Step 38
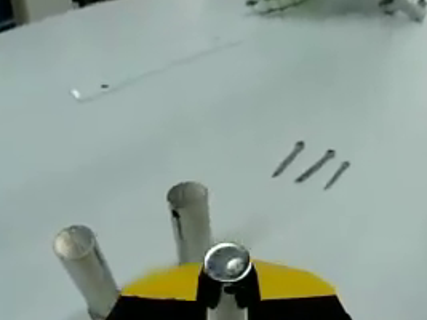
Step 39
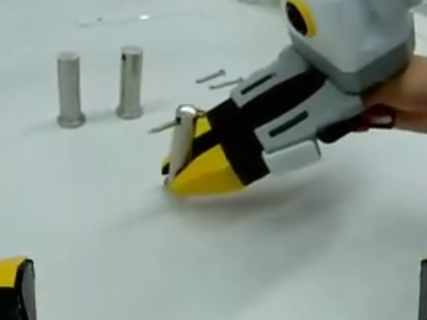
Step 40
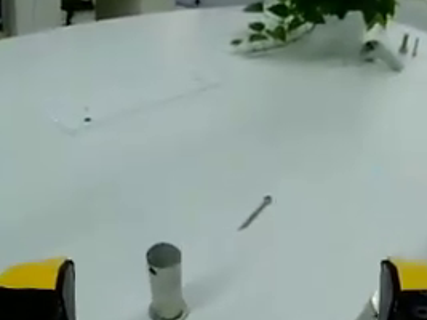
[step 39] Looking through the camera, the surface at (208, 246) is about twenty-one centimetres away.
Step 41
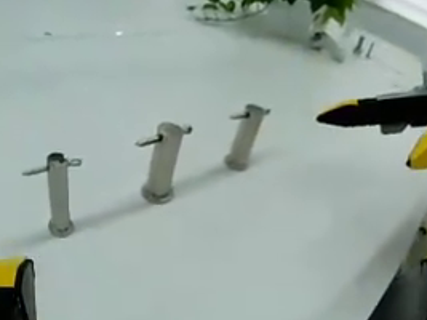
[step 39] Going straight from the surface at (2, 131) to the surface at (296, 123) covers twenty-five centimetres.
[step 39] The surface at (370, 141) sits thirty-five centimetres from the camera.
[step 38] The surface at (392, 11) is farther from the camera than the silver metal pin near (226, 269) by sixty-three centimetres.
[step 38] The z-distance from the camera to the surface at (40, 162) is twenty-nine centimetres.
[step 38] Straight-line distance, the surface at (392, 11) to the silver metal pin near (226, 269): eighty-eight centimetres.
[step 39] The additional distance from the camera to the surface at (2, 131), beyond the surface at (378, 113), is six centimetres.
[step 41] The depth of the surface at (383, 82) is eighty-three centimetres.
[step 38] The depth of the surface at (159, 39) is fifty-seven centimetres.
